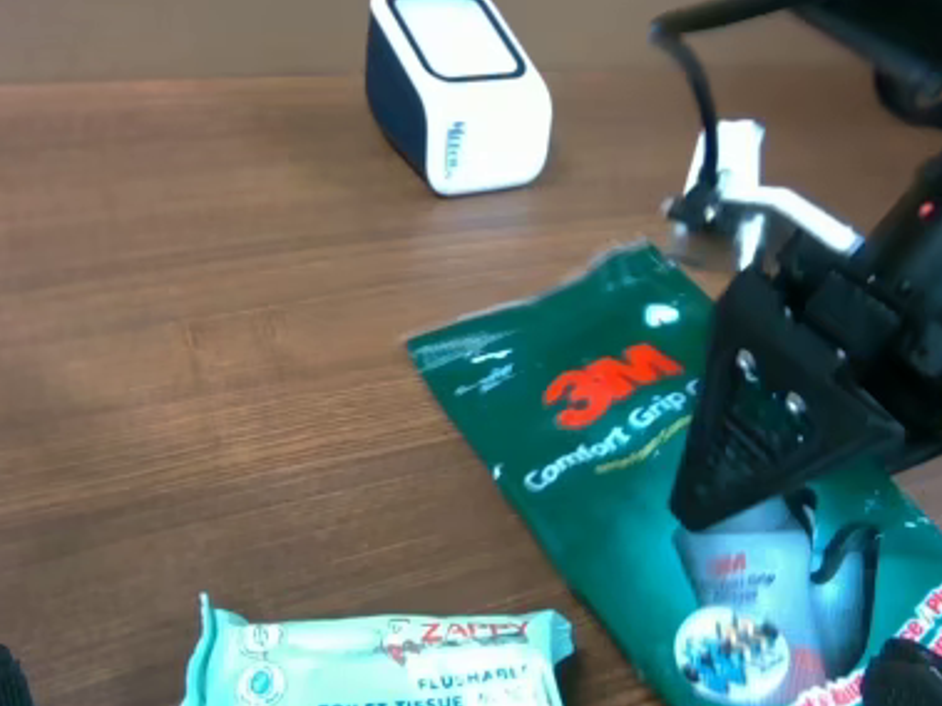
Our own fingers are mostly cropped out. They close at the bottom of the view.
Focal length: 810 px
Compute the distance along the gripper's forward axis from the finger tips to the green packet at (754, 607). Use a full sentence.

The approach-axis offset between the TCP and the green packet at (754, 607) is 14.1 cm.

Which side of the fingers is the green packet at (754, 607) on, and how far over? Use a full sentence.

To line the gripper up with the green packet at (754, 607), it needs to move 10.3 cm right.

